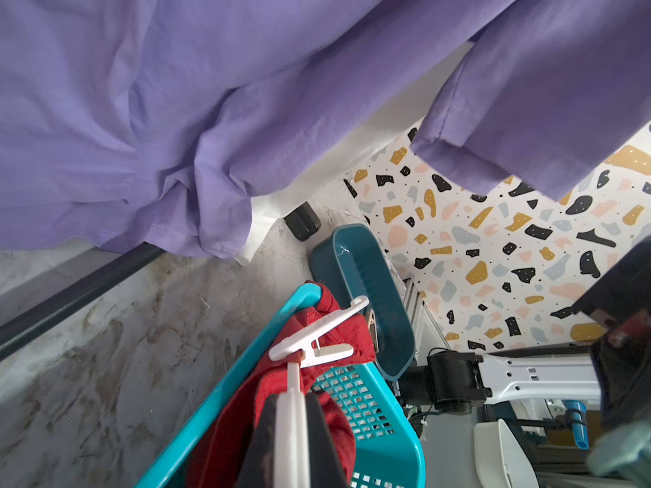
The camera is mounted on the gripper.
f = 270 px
**Question:** what is distance of point <46, 399> to the camera
[cm] Tell me briefly.
**Answer:** Roughly 17.4 cm.

**Question:** Which would the camera see as farther away: point <182, 51> or point <335, 222>? Tell me briefly.
**Answer:** Point <335, 222>, by depth.

**Question:** Need the closer of point <76, 137> and point <40, 327> to the camera. Tell me briefly.
**Answer:** Looks like point <40, 327>.

**Question:** how far away is point <308, 107> from the camera in this shot
[cm] Tell me briefly.
**Answer:** 23.1 cm from the camera.

**Question:** Estimate the true distance between point <308, 107> and point <46, 399>. [cm] Tell me briefly.
**Answer:** Looks like 28.9 cm.

**Question:** Point <298, 129> is less than 40 cm from camera, true? Answer yes or no.
**Answer:** Yes.

